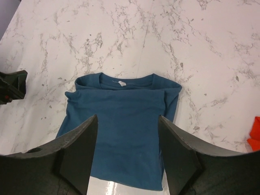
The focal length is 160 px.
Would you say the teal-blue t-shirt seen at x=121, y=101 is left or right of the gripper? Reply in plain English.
In this image, the teal-blue t-shirt seen at x=121, y=101 sits on the gripper's left.
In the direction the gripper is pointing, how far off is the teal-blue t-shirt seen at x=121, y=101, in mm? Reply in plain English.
Ignoring sideways offset, the teal-blue t-shirt seen at x=121, y=101 is ahead of the fingertips along the tool axis by 164 millimetres.
